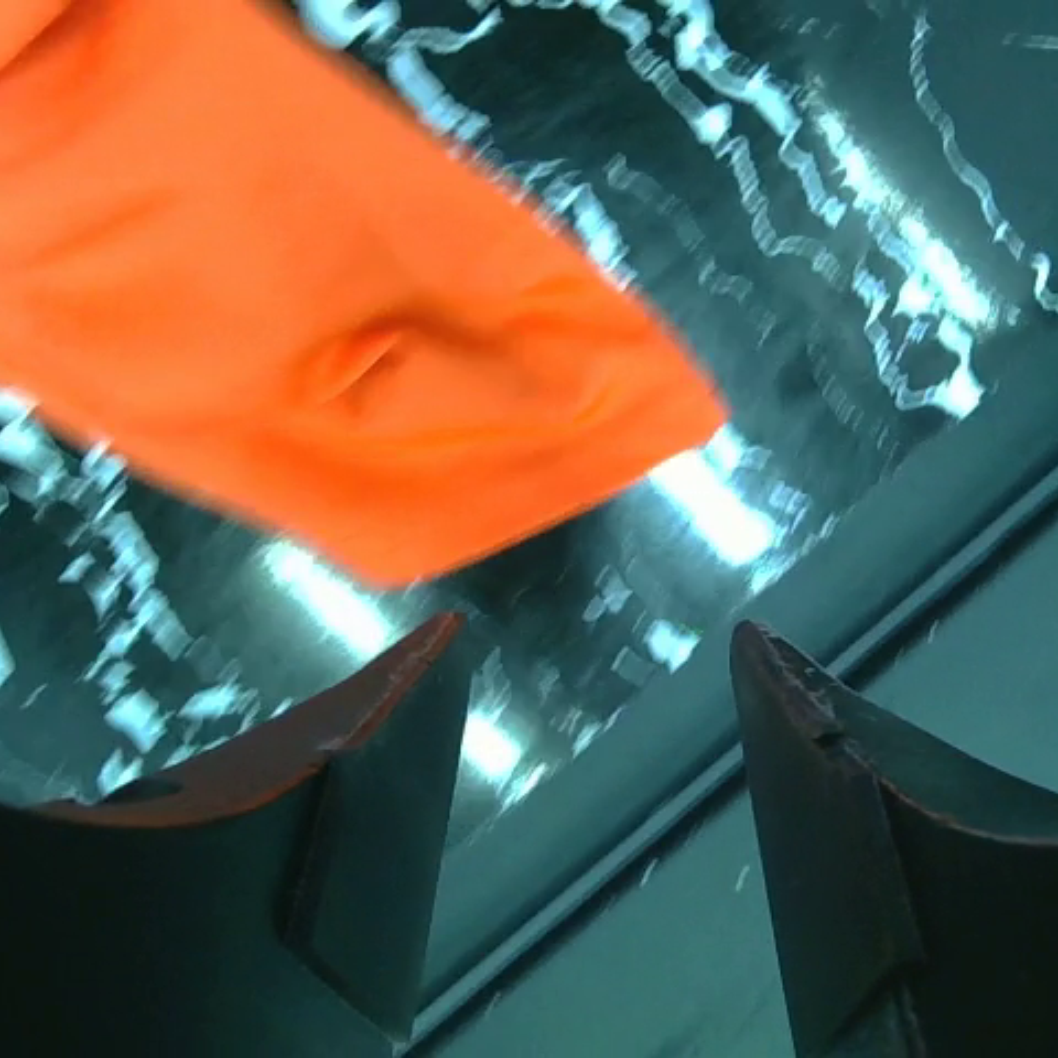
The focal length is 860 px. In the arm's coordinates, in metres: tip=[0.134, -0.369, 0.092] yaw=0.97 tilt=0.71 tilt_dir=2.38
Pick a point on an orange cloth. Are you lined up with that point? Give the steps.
Orange cloth: at (179, 230)
Spot straight below the gripper: (561, 557)
Offset right in the image ≈ -0.086 m
Offset up in the image ≈ 0.078 m
Image right, in the arm's axes = (cos(yaw), sin(yaw)) = (cos(0.97), sin(0.97)) = (0.565, 0.825)
Image up, in the arm's axes = (-sin(yaw), cos(yaw)) = (-0.825, 0.565)
Move = offset right × image right + offset up × image up = -0.086 × (0.565, 0.825) + 0.078 × (-0.825, 0.565) = (-0.113, -0.027) m
Target = tip + move = (0.134, -0.369) + (-0.113, -0.027) = (0.021, -0.396) m
Distance to move = √((-0.113)² + (-0.027)²) = 0.116 m
Lined up (within 0.02 m)? 0.116 ≥ 0.02, so no
